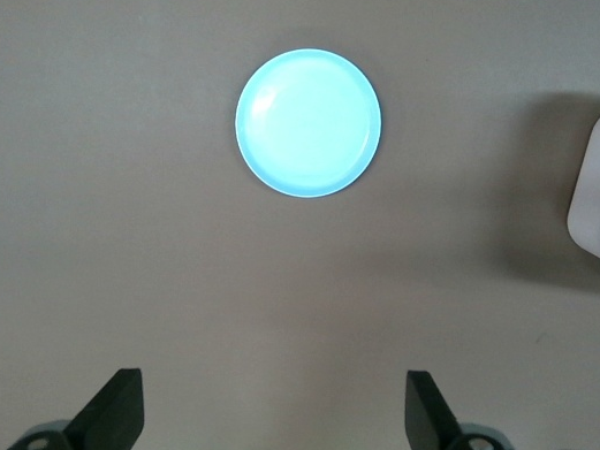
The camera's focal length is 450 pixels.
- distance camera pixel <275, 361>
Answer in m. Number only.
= 0.655
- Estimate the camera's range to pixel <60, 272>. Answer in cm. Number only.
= 63.9
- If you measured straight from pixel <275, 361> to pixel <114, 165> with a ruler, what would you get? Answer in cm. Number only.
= 35.9
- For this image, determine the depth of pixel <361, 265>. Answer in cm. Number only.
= 62.1
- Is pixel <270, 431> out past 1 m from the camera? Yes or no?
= no
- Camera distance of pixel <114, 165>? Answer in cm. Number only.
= 60.5
